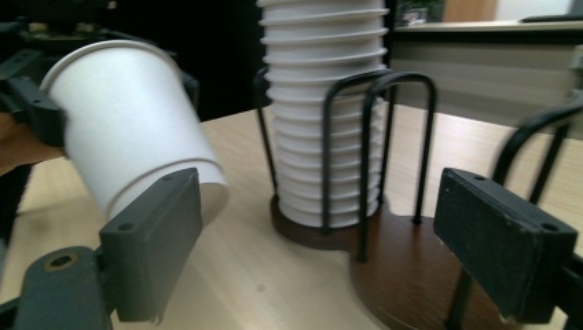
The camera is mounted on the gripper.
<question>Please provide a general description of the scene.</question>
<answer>A light wooden table holds a dark wooden base with black wire loops, and a tall stack of white cups stands within some of these loops. At the left, a separate white cup is tilted and held by a dark gripping device. The black jaws of the camera's own gripper appear in the foreground on both sides.</answer>
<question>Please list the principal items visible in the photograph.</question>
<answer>White cups, a holder with black wire loops, a wooden table, and black gripper jaws.</answer>
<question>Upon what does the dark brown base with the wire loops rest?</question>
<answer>The light wooden table.</answer>
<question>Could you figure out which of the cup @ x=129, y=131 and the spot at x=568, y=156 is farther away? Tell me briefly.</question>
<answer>The spot at x=568, y=156 sits farther back.</answer>
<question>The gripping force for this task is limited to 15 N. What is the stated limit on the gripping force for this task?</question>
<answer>The gripping force is limited to 15 N.</answer>
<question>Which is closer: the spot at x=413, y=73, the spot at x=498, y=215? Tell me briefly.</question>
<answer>Looks like the spot at x=498, y=215.</answer>
